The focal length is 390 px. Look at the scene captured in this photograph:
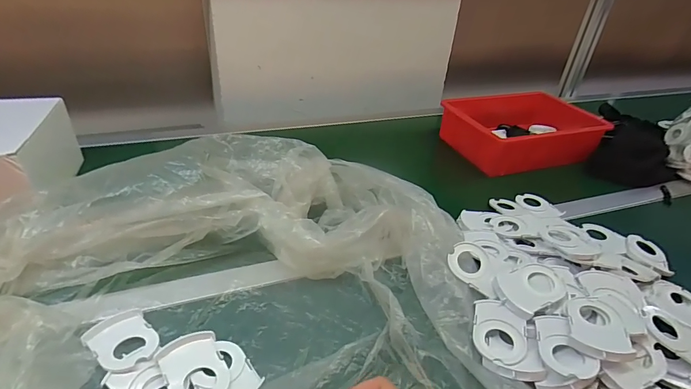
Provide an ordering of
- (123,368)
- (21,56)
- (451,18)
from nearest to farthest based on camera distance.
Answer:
(123,368), (451,18), (21,56)

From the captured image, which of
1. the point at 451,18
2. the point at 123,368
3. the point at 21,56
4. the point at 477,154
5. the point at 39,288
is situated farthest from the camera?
the point at 21,56

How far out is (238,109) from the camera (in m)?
1.18

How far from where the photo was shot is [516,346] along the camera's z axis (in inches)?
16.31

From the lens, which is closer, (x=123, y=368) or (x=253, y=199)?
(x=123, y=368)

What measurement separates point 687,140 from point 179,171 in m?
0.88

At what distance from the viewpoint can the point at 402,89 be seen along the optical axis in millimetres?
1294

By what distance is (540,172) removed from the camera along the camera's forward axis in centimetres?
75.0

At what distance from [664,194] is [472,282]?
0.48m

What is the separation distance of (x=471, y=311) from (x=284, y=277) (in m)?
0.23

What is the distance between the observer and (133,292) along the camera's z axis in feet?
1.55

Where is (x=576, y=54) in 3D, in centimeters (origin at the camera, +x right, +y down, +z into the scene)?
(62.3, -37.6, 106.1)

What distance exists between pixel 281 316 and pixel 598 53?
230.8 cm

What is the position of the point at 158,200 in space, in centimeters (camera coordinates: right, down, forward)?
(-22.6, 0.7, 47.5)

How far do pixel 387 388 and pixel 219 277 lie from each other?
0.29 meters

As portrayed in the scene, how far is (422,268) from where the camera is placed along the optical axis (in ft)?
1.57

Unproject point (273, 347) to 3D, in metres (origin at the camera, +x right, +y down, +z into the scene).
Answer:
(-0.077, 0.164, 0.422)

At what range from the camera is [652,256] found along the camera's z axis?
1.819 ft

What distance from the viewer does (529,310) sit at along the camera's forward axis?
43.7cm

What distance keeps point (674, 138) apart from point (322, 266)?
2.427 feet

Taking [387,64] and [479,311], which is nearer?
[479,311]

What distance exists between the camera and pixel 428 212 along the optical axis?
517 millimetres

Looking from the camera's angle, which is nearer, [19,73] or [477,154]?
[477,154]
